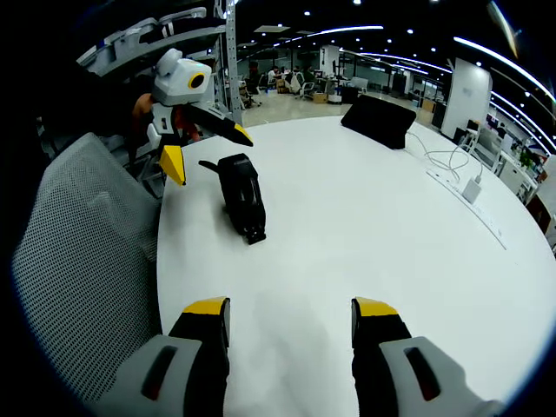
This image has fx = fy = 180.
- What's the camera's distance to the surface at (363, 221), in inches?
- Approximately 9.9 in
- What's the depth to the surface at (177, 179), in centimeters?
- Approximately 16.0 cm
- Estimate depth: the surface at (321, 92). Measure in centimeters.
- Approximately 402.8 cm
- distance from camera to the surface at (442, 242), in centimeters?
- Approximately 21.2 cm
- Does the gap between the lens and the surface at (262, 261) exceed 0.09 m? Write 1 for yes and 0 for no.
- 1
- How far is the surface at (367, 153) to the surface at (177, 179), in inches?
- Approximately 16.4 in
